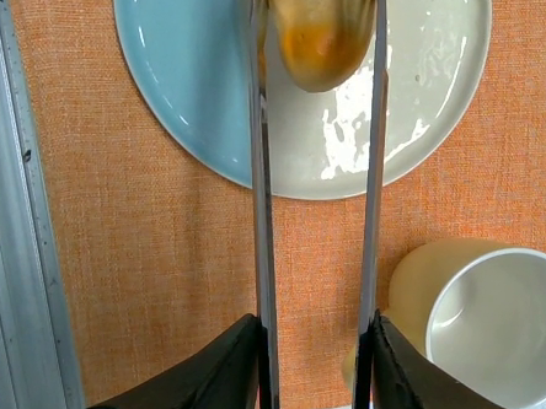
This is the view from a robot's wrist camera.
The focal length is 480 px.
Making a two-panel strip of the yellow cup at pixel (502, 321) and the roll at pixel (317, 26) arranged as they are in the photo, which panel goes on the left, the yellow cup at pixel (502, 321) or the roll at pixel (317, 26)? Answer: The roll.
Suppose the camera faces due south. Is the roll at pixel (317, 26) on the east or west side of the yellow cup at pixel (502, 321)? Answer: East.
Suppose a toy car drives from the plate at pixel (434, 81) straight to the photo's left side. Does it have to cross the middle of the photo? Answer: Yes.
In a depth map coloured red for near and blue for far, would the roll at pixel (317, 26) be bluer than the yellow cup at pixel (502, 321)? Answer: No.
Towing the roll at pixel (317, 26) and the yellow cup at pixel (502, 321) away from the lens together, is the roll at pixel (317, 26) the trailing one? Answer: Yes.
